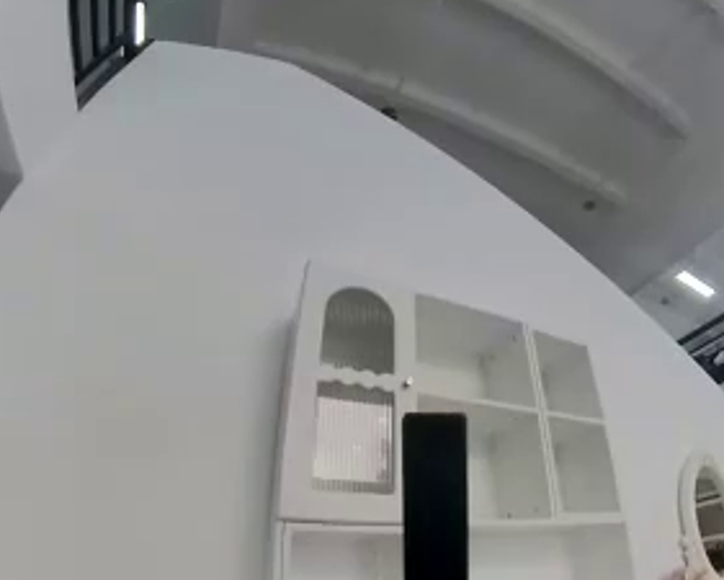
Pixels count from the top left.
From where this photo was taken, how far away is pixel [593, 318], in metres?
1.794m
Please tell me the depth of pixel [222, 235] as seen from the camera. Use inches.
54.7in
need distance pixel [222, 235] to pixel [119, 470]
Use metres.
0.822m
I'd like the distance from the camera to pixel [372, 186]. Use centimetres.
182.6cm
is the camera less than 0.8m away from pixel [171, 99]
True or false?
False
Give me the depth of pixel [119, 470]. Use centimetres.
83.6cm
